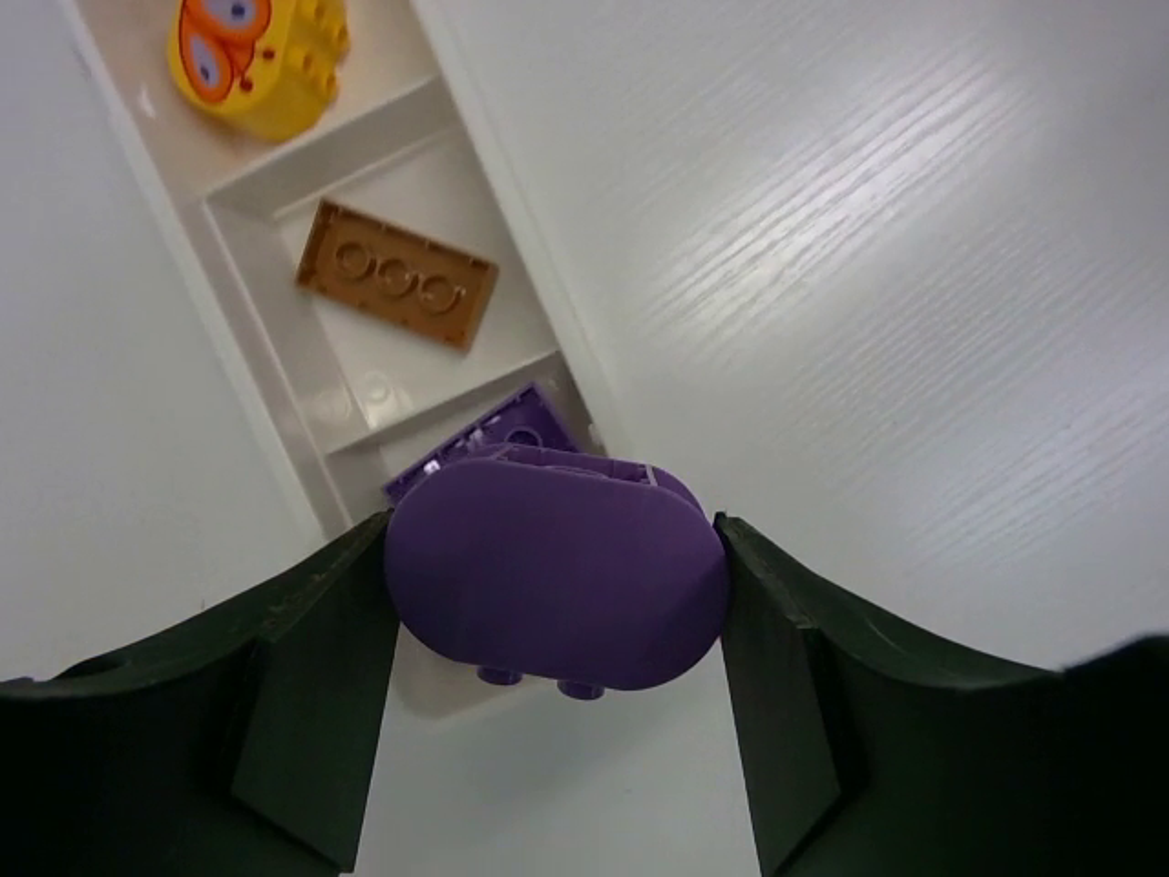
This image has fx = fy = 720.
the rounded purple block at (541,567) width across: 41 millimetres
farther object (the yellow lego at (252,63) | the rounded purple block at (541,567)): the yellow lego
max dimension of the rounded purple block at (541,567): 61 millimetres
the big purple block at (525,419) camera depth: 237 millimetres
